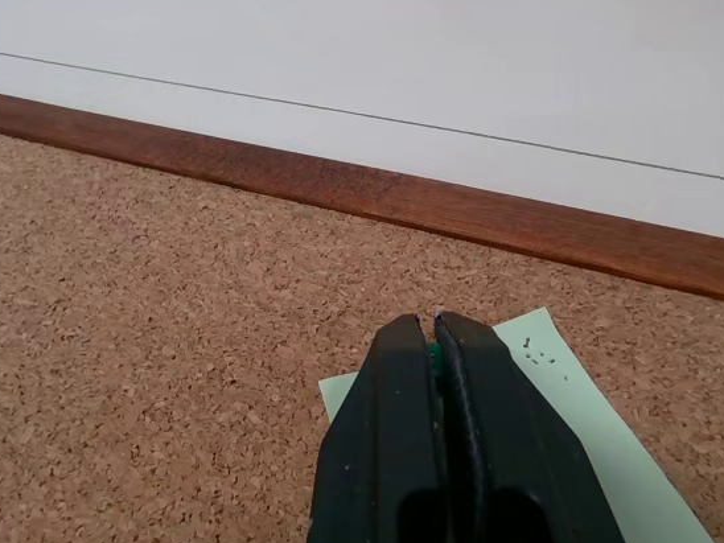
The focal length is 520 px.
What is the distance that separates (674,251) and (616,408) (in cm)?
4.5

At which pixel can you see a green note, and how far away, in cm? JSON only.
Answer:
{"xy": [607, 449], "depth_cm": 9.1}

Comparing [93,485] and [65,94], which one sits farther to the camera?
[65,94]

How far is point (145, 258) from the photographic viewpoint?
5.37 inches

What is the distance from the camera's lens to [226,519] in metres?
0.090

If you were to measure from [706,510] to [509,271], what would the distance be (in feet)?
0.198

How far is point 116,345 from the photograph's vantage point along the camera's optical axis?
0.390ft

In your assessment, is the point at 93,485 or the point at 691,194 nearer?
the point at 93,485

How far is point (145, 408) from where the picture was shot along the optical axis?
0.106 metres

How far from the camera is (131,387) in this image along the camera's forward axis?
0.111m

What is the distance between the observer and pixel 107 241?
0.471ft

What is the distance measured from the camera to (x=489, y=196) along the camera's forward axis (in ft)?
0.454

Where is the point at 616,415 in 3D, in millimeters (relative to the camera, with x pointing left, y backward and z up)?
(-48, -96, -27)

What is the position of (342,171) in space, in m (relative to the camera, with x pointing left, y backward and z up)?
(0.005, -0.149, 0.029)

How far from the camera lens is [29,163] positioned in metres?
0.173

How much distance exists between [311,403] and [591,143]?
0.127m

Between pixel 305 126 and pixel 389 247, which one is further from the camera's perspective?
pixel 305 126

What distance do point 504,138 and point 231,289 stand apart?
0.343 ft
